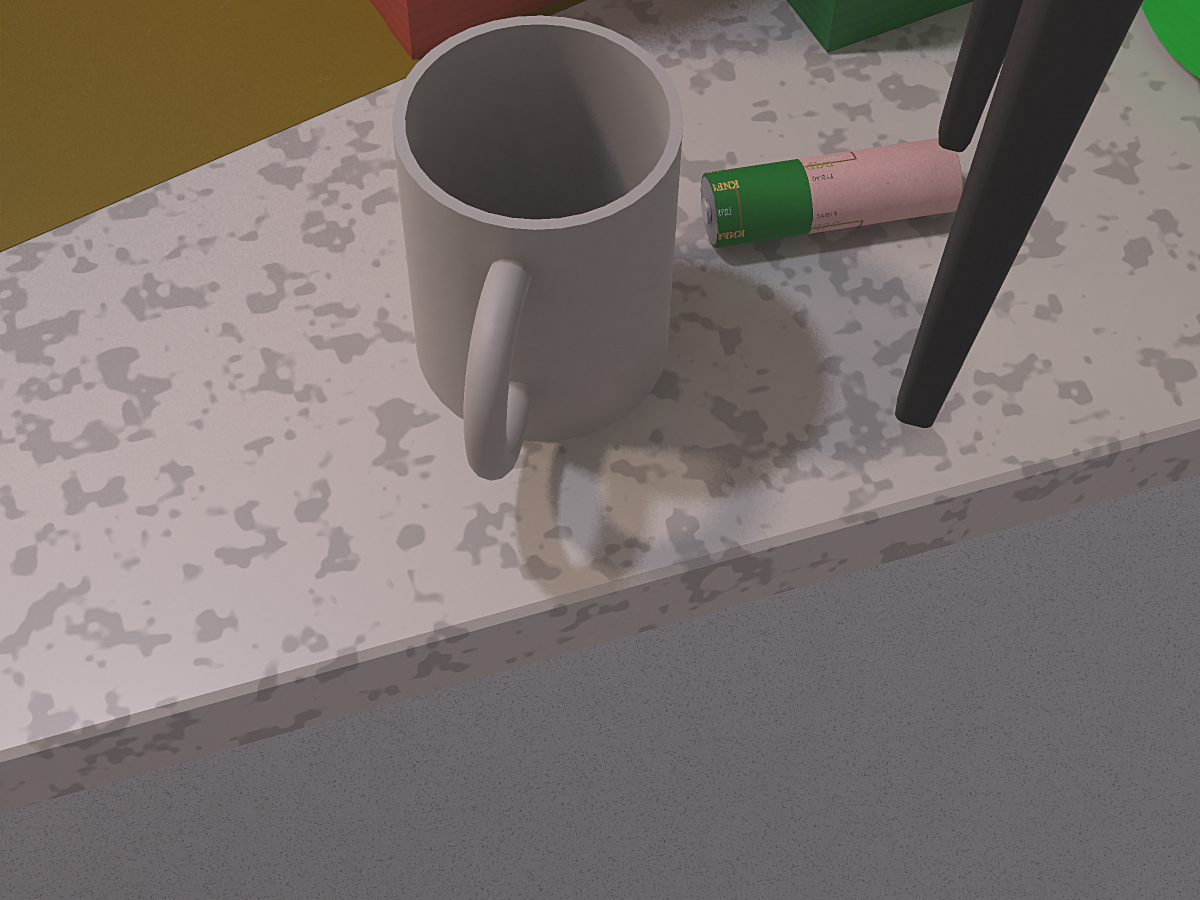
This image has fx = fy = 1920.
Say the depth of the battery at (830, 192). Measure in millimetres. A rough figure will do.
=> 526 millimeters.
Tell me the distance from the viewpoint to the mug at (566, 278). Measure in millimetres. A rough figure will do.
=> 447 millimeters.
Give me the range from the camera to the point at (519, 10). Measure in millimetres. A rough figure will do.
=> 587 millimeters.
